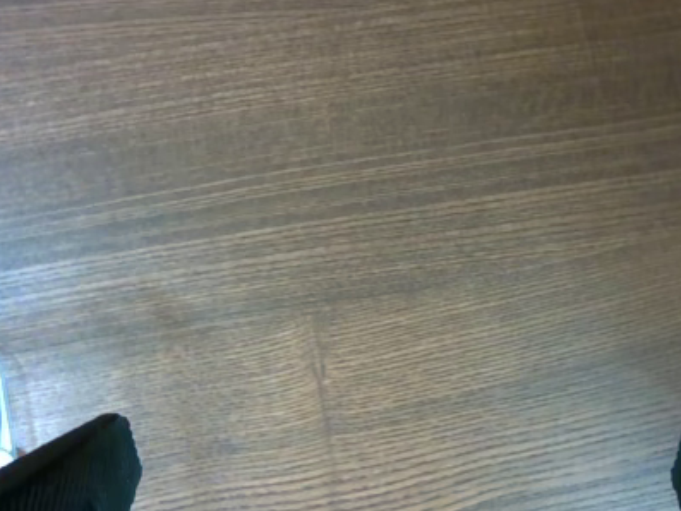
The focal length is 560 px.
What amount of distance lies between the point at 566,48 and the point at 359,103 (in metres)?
0.115

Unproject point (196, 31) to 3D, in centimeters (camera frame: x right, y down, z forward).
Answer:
(-7.1, -11.2, 28.5)

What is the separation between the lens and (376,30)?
0.284 metres

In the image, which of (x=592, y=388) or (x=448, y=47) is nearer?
(x=592, y=388)

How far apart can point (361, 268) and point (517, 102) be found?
11.8 centimetres

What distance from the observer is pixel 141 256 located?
0.885 ft

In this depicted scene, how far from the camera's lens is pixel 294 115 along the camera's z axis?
0.912 feet

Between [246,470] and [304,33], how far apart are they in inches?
8.35

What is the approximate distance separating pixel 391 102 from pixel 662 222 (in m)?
0.151

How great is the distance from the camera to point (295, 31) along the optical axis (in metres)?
0.284

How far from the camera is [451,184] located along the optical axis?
27.1cm

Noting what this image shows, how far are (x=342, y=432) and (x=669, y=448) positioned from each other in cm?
15.7

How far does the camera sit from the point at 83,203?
0.274 meters

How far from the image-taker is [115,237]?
27.1 cm

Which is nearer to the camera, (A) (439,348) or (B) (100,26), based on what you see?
(A) (439,348)

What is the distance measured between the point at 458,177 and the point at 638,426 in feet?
0.486

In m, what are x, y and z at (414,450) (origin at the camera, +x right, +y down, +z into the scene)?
(0.034, 0.089, 0.254)

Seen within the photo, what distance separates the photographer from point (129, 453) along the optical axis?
9.9cm

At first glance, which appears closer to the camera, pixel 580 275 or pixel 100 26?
pixel 580 275

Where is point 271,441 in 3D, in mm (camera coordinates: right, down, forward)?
(-30, 83, 257)

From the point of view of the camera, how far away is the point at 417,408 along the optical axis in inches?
10.12
